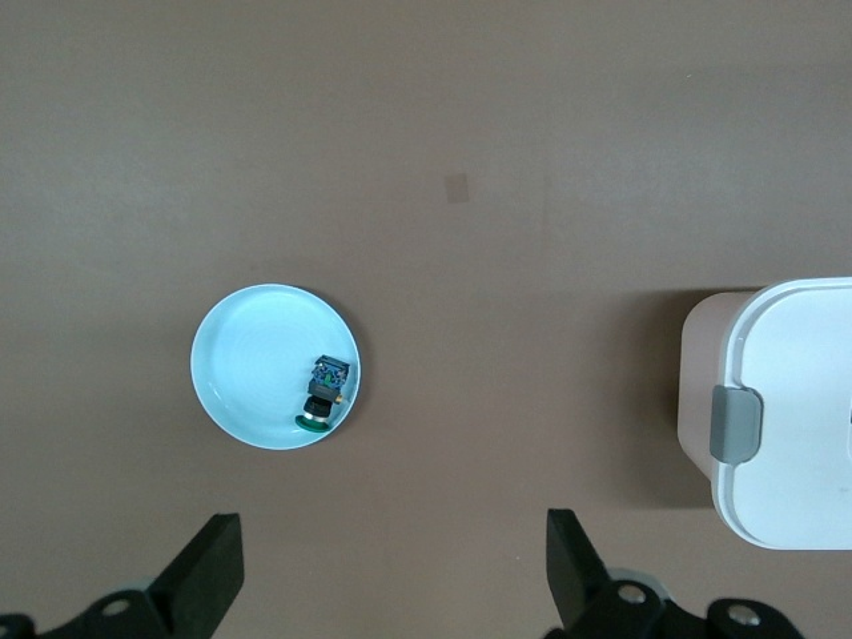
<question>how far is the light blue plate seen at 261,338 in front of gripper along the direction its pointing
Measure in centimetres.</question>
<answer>40.6 centimetres from the fingertips.</answer>
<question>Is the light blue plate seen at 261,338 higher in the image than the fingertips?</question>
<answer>Yes.</answer>
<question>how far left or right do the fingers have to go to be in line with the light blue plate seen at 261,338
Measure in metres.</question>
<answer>0.176 metres to the left, roughly.</answer>
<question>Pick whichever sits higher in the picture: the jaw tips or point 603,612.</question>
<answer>The jaw tips are higher in the picture.</answer>
